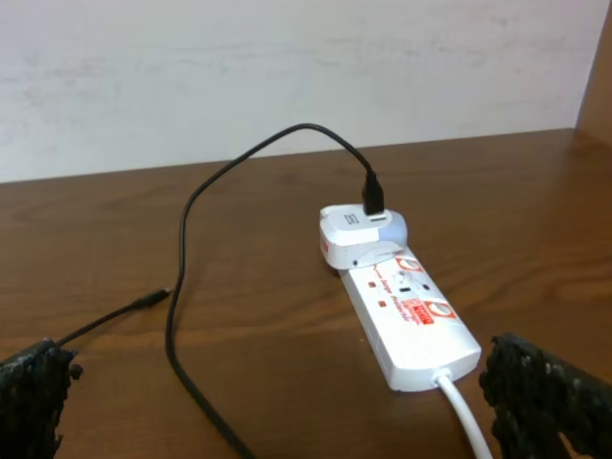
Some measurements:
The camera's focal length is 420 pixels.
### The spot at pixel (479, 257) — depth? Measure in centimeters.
40.4

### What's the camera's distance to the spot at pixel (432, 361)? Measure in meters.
0.271

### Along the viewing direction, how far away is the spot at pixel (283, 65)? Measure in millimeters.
546

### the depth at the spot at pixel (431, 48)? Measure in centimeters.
57.9

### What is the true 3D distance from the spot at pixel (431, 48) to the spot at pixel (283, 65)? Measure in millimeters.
202

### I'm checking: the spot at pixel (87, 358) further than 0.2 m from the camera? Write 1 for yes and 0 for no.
1

